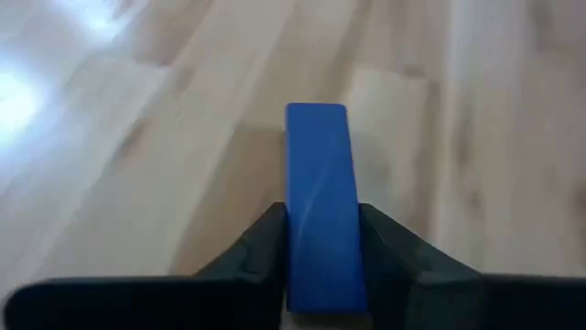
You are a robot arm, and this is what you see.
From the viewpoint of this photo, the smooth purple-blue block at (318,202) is 10 centimetres away.
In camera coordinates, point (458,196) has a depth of 11 centimetres.
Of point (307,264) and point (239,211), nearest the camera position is point (307,264).
